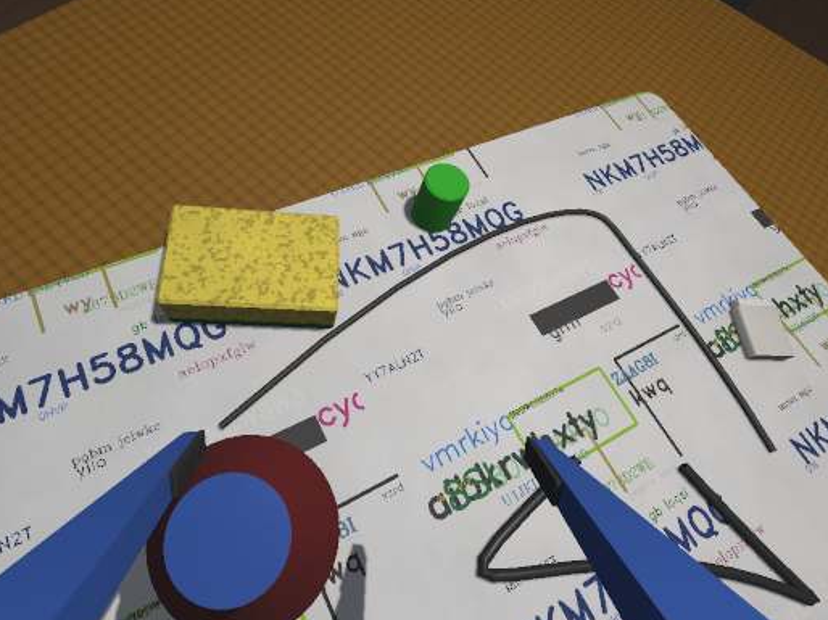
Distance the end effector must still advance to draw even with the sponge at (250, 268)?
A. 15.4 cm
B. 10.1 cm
A

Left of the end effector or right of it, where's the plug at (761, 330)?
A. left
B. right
B

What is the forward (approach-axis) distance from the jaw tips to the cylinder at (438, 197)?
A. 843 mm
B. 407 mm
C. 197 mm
C

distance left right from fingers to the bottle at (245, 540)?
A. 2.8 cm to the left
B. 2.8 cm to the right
A

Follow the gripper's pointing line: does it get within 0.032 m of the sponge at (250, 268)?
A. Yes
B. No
B

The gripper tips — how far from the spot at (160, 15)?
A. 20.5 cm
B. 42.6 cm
B

